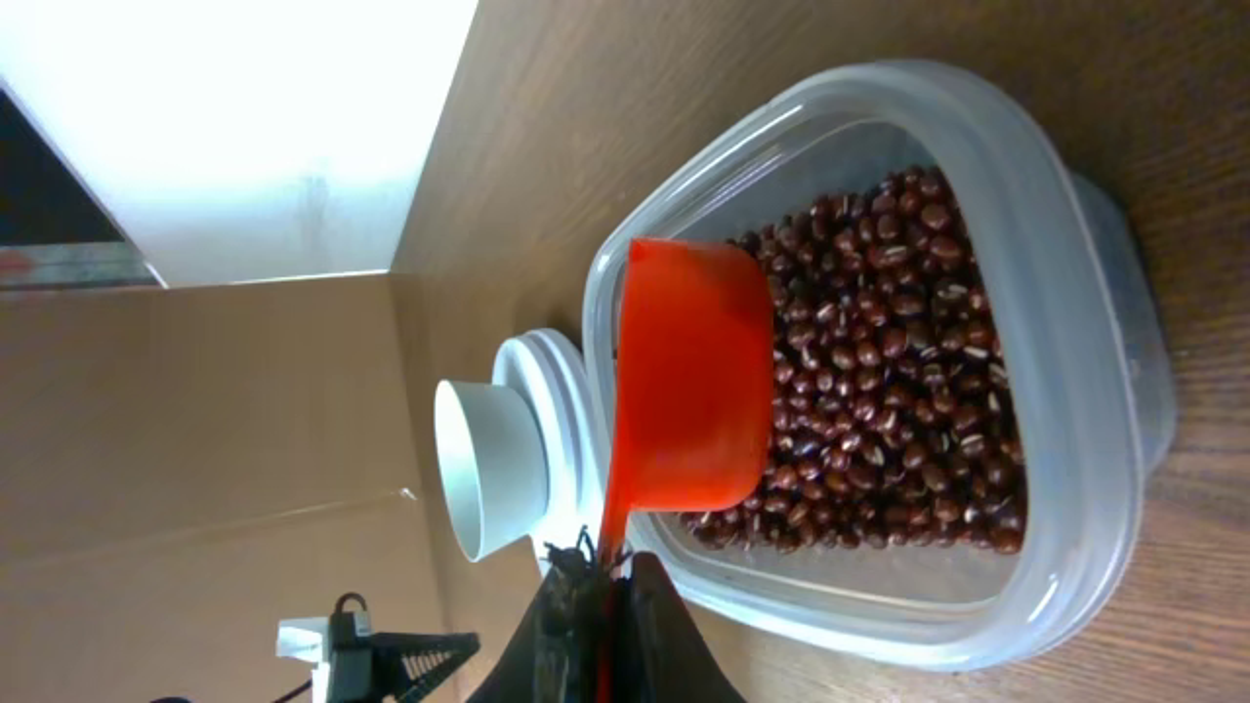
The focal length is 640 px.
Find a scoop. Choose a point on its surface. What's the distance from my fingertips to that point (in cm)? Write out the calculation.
Where the fingertips would meet: pixel (618, 582), depth ≈ 9.5 cm
Scoop: pixel (696, 303), depth ≈ 12.4 cm
Forward = object depth - fingertip depth = 12.4 - 9.5 = 2.9 cm
Right of the fingertips ≈ 1.5 cm
Down from the fingertips ≈ -4.4 cm
Distance = √(forward² + right² + down²) = √(2.9² + 1.5² + (-4.4)²) = 5.5 cm
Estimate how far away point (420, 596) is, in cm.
115.4
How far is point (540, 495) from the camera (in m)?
0.392
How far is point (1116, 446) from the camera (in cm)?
8.9
